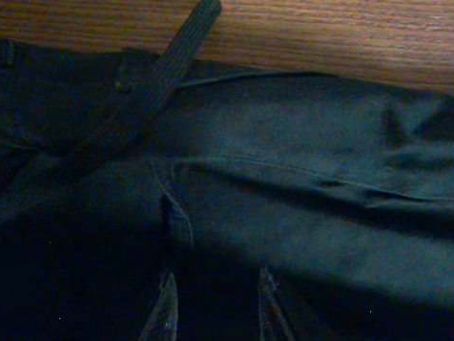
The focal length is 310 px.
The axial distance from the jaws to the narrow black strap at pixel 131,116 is 3 cm.
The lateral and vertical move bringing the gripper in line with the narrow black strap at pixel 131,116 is 3 cm left and 4 cm up.
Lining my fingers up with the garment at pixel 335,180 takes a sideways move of 5 cm right.
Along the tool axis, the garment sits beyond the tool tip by 4 cm.
